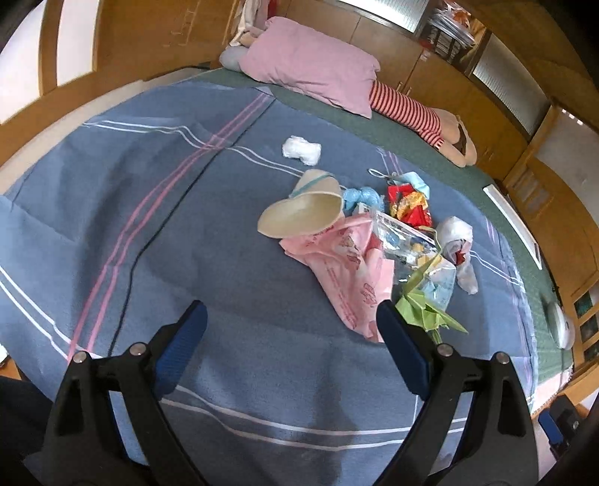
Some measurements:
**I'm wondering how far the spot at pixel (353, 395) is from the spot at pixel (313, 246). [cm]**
13.8

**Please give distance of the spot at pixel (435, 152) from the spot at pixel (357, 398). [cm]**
98.8

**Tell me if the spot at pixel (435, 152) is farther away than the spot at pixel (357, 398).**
yes

